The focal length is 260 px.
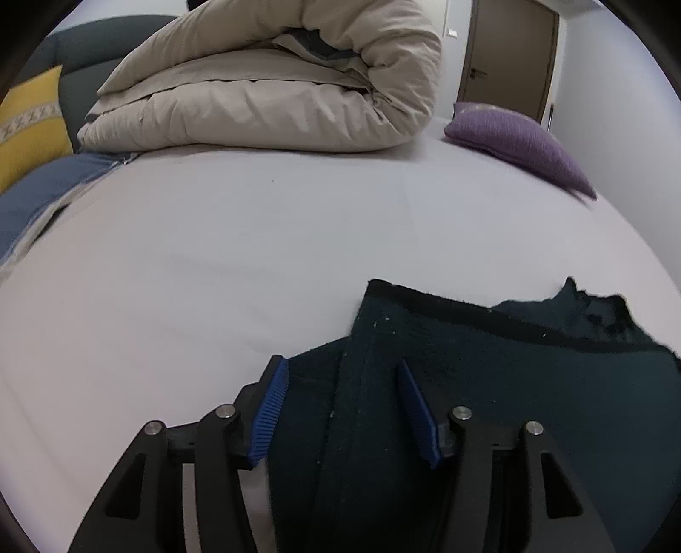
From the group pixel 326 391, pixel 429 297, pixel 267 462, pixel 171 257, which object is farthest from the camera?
pixel 171 257

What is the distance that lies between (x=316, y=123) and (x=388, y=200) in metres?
0.173

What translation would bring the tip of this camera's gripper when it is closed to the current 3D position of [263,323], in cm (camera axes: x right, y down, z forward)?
(-4.3, -1.8, 1.1)

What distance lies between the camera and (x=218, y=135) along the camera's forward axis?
339 mm

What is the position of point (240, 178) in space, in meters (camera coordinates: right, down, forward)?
(-0.121, -0.138, 0.277)

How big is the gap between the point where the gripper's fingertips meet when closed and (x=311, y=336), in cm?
2.0

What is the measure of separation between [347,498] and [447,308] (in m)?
0.112

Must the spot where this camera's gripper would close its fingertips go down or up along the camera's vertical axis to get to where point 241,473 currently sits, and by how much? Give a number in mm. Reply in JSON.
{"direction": "down", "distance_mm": 42}

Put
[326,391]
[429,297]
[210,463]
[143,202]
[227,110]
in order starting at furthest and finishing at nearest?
1. [227,110]
2. [143,202]
3. [429,297]
4. [326,391]
5. [210,463]

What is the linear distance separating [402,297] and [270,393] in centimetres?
9.3

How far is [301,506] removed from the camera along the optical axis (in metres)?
0.075

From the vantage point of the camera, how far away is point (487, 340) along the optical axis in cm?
13.1

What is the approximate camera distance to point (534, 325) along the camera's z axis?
13.1cm

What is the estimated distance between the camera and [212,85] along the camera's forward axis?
0.983ft

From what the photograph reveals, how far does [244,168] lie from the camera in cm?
30.0

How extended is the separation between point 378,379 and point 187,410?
9.4 cm

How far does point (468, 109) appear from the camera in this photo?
0.533 meters

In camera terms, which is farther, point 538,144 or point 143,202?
point 538,144

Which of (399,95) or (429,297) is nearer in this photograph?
(429,297)

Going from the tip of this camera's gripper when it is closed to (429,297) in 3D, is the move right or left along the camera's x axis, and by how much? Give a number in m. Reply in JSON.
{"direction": "right", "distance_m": 0.052}

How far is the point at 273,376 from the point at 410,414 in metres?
0.055

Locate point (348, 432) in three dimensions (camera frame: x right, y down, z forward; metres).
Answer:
(0.004, 0.057, 0.096)

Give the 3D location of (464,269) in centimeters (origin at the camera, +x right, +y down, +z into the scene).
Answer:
(9.7, -1.8, 18.7)

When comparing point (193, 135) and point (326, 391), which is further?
point (193, 135)

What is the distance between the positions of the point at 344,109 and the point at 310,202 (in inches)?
7.00

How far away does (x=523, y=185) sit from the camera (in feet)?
1.218

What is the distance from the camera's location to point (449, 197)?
0.900 ft
